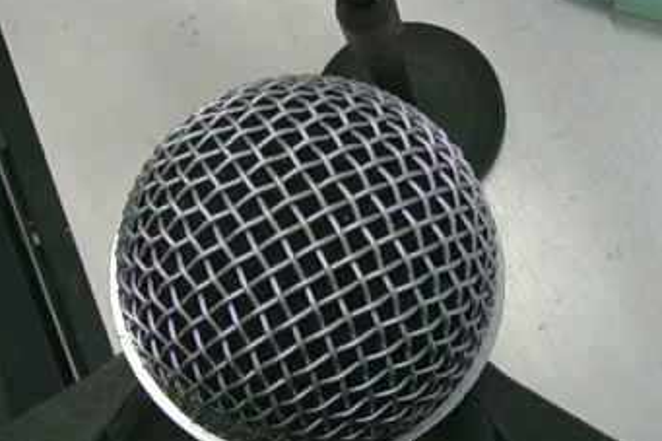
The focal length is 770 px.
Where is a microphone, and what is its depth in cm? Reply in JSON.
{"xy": [309, 274], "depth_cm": 8.8}
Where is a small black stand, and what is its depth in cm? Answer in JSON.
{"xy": [422, 63], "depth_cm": 43.0}
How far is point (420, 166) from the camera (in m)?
0.10
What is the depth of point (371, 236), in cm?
9.0
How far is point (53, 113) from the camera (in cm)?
48.5
